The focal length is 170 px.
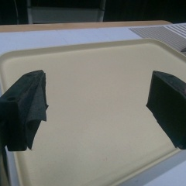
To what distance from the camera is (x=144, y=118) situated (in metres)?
0.233

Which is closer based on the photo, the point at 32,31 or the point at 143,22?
the point at 32,31

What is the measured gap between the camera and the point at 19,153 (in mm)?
169

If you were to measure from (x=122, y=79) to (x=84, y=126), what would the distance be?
12.7 centimetres

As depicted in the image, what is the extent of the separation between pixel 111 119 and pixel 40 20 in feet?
5.314

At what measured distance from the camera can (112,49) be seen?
0.382 metres

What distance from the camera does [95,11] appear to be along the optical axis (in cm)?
165.3

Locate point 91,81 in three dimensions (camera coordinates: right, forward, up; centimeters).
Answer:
(-0.2, 28.0, 1.9)

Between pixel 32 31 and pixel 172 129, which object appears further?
pixel 32 31

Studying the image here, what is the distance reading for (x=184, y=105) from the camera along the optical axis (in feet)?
0.266

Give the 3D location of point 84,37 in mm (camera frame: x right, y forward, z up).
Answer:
(-22, 417, 138)

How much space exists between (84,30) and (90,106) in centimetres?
28.8

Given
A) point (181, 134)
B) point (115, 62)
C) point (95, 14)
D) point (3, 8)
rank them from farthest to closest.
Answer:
point (95, 14) > point (3, 8) > point (115, 62) > point (181, 134)

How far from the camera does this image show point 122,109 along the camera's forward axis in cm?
24.1

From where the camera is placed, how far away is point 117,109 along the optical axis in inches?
9.44

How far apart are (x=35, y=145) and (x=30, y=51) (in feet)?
0.634

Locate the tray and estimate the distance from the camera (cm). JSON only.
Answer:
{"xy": [95, 116], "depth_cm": 22.4}

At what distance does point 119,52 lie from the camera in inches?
14.83
